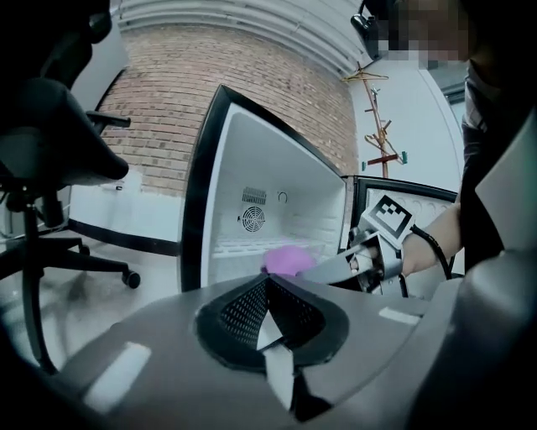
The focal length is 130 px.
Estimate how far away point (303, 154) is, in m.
0.227
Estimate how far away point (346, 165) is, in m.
1.181
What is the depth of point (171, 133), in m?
0.615
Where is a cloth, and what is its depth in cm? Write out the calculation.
Position in the image: (289, 259)
Endpoints: (263, 260), (315, 260)
Size in pixels = 315 - 263 = 52 px
Real size: about 8.7 cm
Distance from the camera = focal length * real size / size in pixels = 130 * 8.7 / 52 = 21.8 cm
